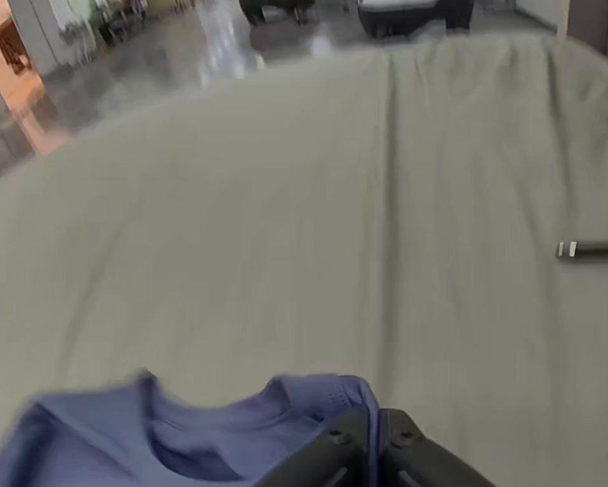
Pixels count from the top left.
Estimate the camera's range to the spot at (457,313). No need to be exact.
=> 25 cm.
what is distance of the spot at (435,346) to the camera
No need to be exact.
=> Depth: 23 cm.
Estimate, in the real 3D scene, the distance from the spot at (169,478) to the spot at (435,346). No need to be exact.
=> Approximately 20 cm.
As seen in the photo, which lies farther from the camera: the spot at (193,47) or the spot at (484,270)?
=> The spot at (193,47).
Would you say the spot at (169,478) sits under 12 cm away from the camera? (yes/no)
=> No.
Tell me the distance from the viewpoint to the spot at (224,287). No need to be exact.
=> Roughly 32 cm from the viewpoint.
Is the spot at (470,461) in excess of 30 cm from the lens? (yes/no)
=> No.
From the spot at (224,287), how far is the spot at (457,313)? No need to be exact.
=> That's roughly 20 cm.
